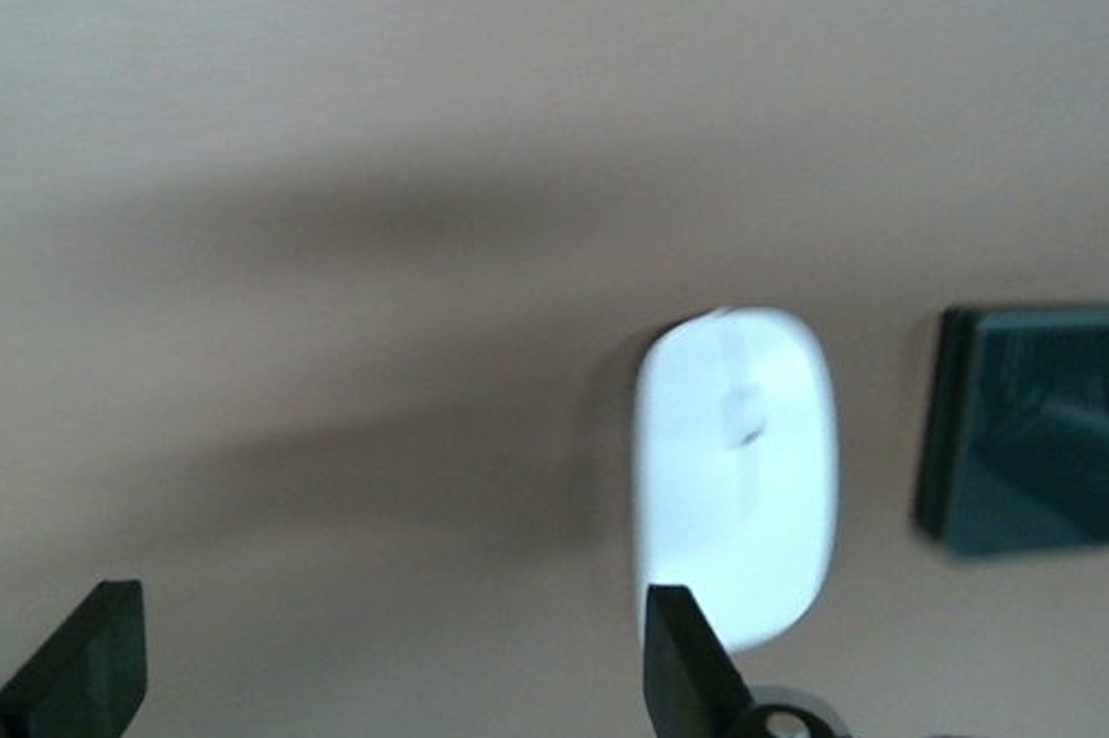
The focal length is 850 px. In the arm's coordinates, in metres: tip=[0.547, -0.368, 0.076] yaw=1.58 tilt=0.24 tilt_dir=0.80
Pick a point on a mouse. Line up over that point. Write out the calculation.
Mouse: pixel (733, 395)
Where the gripper would land: (362, 425)
Gap right in the image ≈ 0.109 m
Gap up in the image ≈ 0.004 m
Image right, in the arm's axes = (cos(yaw), sin(yaw)) = (cos(1.58), sin(1.58)) = (-0.009, 1.000)
Image up, in the arm's axes = (-sin(yaw), cos(yaw)) = (-1.000, -0.009)
Move = gap right × image right + gap up × image up = 0.109 × (-0.009, 1.000) + 0.004 × (-1.000, -0.009) = (-0.005, 0.109) m
Goal = tip + move = (0.547, -0.368) + (-0.005, 0.109) = (0.542, -0.259) m
Length of the move = √((-0.005)² + 0.109²) = 0.109 m
Lined up before the move (within 0.02 m)? 0.109 ≥ 0.02, so no
